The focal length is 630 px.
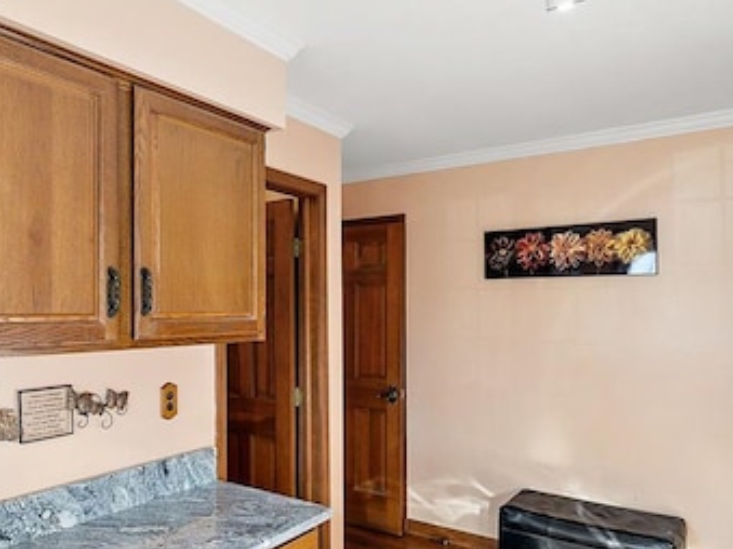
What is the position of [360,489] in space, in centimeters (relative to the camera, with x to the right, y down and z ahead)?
(-6, 145, 415)

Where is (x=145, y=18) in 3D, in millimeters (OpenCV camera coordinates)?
(-622, -709, 1762)

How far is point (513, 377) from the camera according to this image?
3718 mm

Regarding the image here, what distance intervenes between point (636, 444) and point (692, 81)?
1.75 metres

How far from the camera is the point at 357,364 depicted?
422 centimetres

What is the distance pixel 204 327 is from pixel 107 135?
24.7 inches

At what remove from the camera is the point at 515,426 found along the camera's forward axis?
3.69 metres

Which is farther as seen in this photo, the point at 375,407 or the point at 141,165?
the point at 375,407

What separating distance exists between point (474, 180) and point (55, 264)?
9.26 feet

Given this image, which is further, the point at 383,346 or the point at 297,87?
the point at 383,346

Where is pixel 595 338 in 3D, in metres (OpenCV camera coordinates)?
(1.20, 0.35, 3.50)

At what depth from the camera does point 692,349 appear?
10.7 ft

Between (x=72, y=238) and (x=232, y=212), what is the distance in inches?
23.9

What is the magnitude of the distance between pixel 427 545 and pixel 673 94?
108 inches

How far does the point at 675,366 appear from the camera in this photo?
10.8 ft

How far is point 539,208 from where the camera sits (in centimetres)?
370

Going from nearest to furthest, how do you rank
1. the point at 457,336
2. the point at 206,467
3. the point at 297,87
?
the point at 206,467 < the point at 297,87 < the point at 457,336

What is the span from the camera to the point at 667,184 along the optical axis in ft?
11.1

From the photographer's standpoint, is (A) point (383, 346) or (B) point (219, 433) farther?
(A) point (383, 346)

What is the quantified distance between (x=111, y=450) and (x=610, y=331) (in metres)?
2.61

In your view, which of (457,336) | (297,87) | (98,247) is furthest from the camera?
(457,336)

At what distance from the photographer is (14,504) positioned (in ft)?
5.32

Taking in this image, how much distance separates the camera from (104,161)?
1632mm
